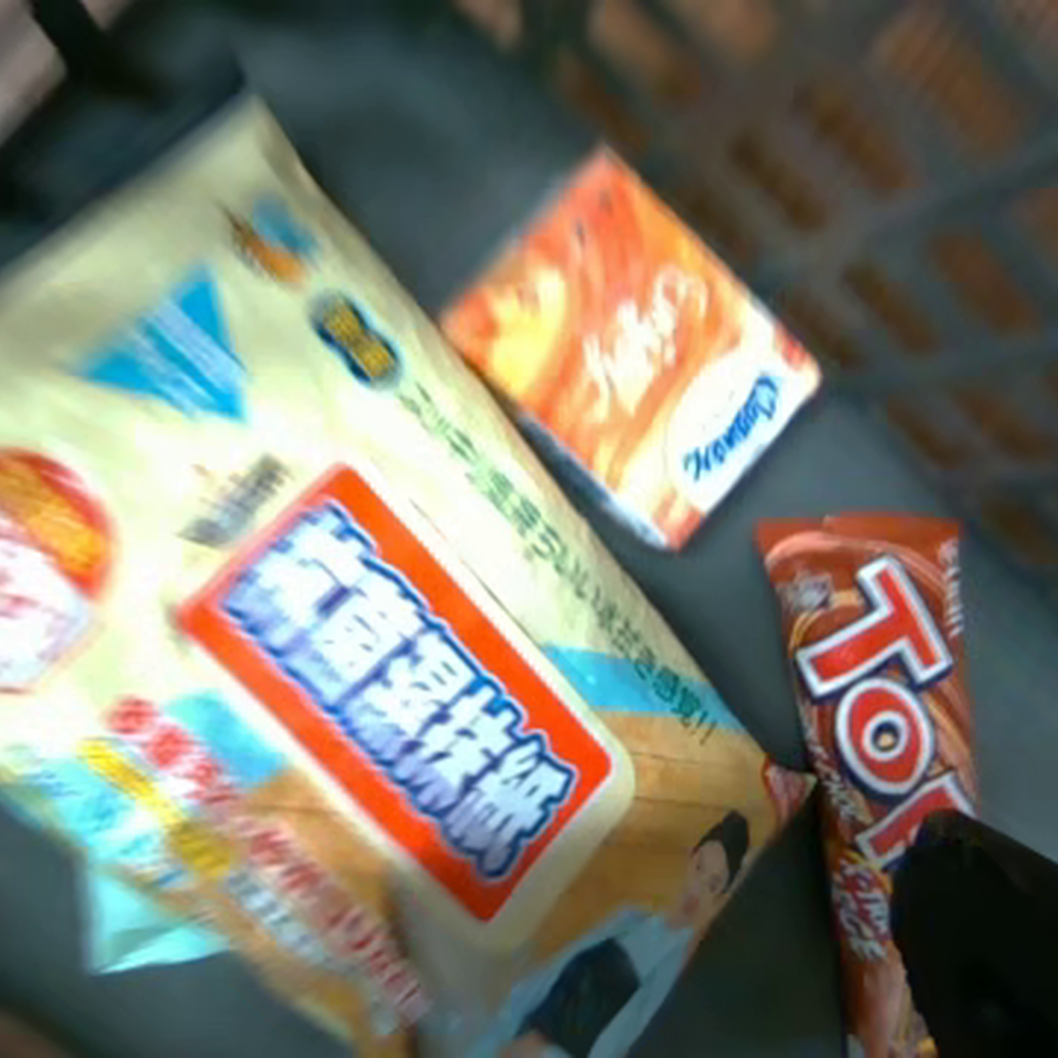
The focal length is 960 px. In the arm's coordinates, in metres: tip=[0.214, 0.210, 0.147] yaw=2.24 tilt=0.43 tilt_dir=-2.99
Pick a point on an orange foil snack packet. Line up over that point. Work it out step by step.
Orange foil snack packet: pixel (609, 324)
Going straight down, the gripper lands at: (319, 676)
Error right in the image ≈ 0.064 m
Error up in the image ≈ 0.068 m
Image right, in the arm's axes = (cos(yaw), sin(yaw)) = (cos(2.24), sin(2.24)) = (-0.620, 0.784)
Image up, in the arm's axes = (-sin(yaw), cos(yaw)) = (-0.784, -0.620)
Move = error right · image right + error up · image up = 0.064 · (-0.620, 0.784) + 0.068 · (-0.784, -0.620) = (-0.093, 0.008) m
Goal = tip + move = (0.214, 0.210) + (-0.093, 0.008) = (0.121, 0.218) m
Length of the move = √((-0.093)² + 0.008²) = 0.093 m
Lined up to begin with (within 0.02 m)? 0.093 ≥ 0.02, so no
